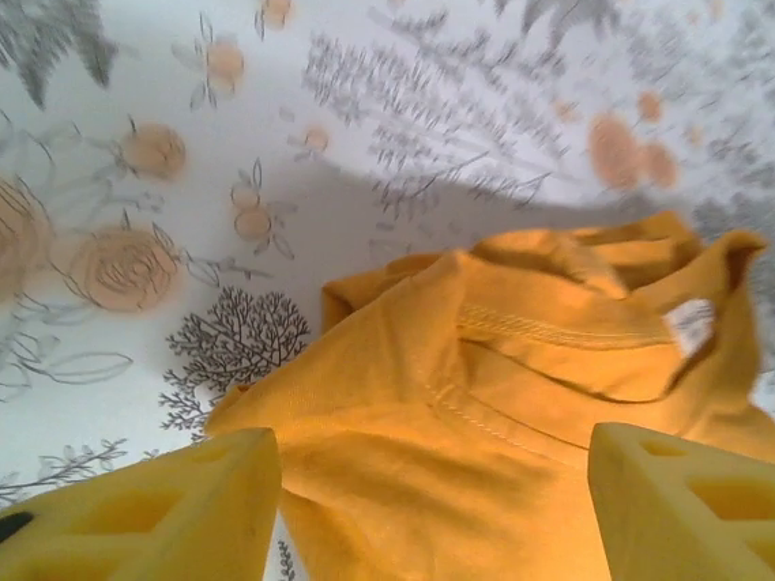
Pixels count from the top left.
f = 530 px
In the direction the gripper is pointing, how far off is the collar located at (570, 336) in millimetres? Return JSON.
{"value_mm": 72}
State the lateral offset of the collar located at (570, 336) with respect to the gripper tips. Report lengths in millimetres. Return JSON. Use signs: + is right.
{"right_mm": 45}
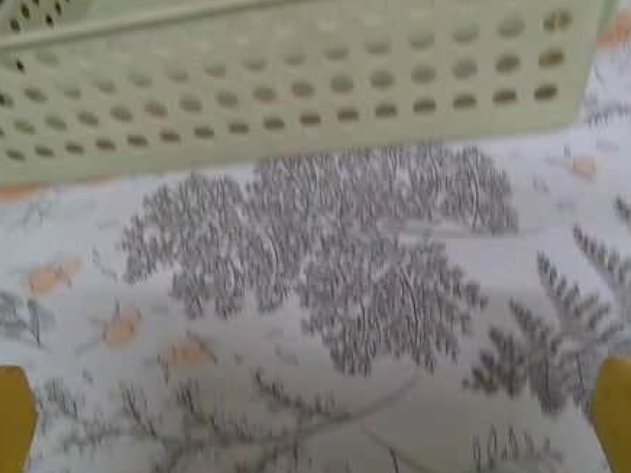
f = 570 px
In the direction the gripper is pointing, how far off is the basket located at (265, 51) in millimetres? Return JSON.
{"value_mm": 131}
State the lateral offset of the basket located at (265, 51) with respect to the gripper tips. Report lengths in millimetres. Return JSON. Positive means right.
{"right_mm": -15}
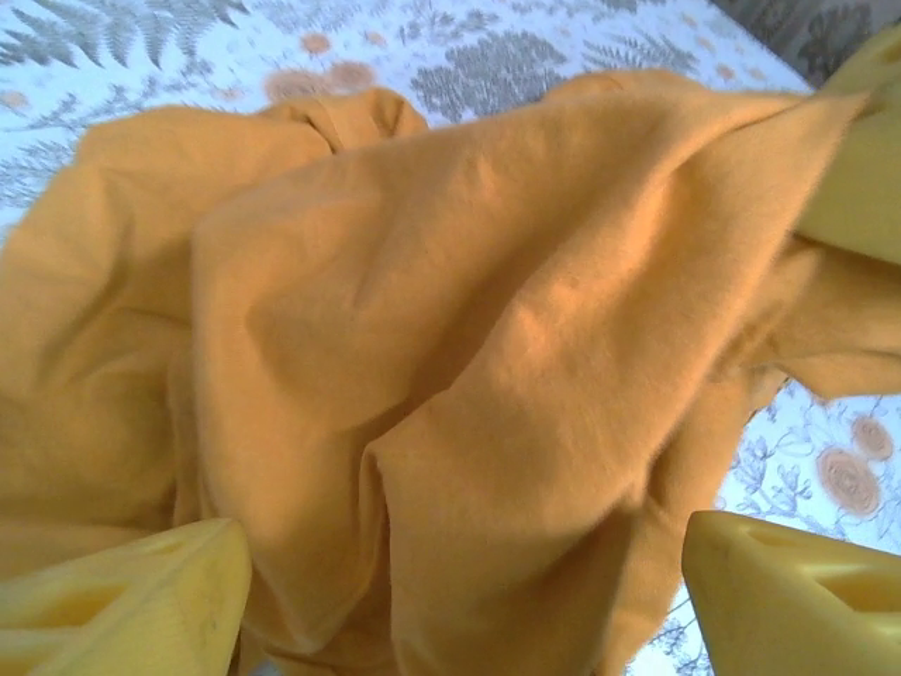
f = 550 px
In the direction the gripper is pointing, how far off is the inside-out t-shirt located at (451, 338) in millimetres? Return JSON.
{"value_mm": 44}
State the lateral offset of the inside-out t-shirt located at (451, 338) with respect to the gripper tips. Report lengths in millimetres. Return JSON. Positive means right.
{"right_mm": -3}
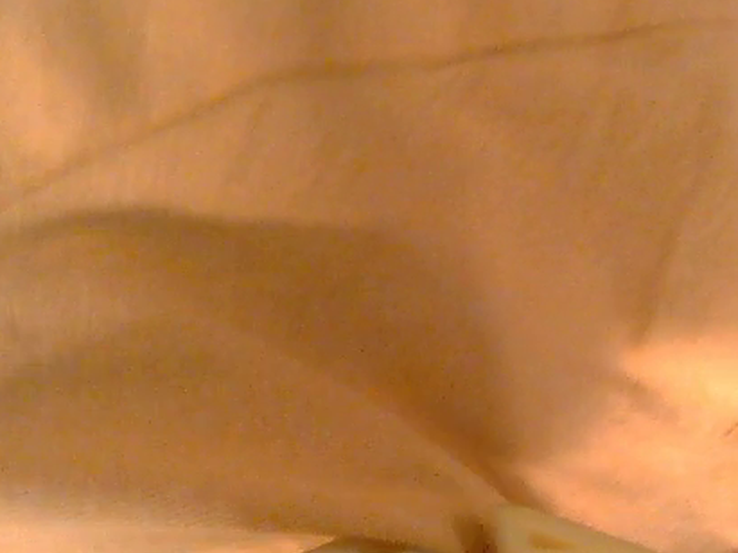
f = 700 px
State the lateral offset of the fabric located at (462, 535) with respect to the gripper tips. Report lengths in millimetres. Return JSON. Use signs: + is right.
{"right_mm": -1}
